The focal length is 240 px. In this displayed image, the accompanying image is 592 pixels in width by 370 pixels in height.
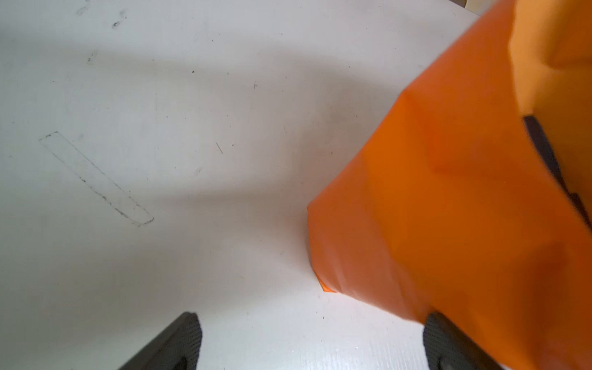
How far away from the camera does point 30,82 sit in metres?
0.197

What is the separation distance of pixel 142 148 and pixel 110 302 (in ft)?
0.357

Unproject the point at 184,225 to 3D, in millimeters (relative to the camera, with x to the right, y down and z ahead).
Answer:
(-89, 31, 200)

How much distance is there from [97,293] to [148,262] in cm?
3.2

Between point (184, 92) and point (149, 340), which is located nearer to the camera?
point (149, 340)

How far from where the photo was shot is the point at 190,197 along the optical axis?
0.684 ft

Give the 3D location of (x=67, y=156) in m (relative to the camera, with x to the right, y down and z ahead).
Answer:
(-0.166, -0.019, 0.189)

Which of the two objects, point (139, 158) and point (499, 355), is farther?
point (139, 158)

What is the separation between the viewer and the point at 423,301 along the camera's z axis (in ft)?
0.306

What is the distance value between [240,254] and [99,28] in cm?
22.5

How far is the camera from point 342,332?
0.215m

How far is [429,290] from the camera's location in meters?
0.090

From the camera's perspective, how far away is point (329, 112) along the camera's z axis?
0.963ft

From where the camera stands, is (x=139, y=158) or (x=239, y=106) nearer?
(x=139, y=158)

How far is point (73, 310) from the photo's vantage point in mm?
163

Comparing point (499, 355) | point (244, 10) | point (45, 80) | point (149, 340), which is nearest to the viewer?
point (499, 355)

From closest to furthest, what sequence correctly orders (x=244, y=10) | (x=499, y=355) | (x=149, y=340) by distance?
(x=499, y=355)
(x=149, y=340)
(x=244, y=10)

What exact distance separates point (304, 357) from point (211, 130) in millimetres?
205

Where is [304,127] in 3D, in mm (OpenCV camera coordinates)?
(11, -60, 273)

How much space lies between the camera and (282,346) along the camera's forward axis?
196 millimetres

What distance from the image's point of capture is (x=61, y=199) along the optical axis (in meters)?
0.180

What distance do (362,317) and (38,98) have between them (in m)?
0.314

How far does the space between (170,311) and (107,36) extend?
8.98 inches
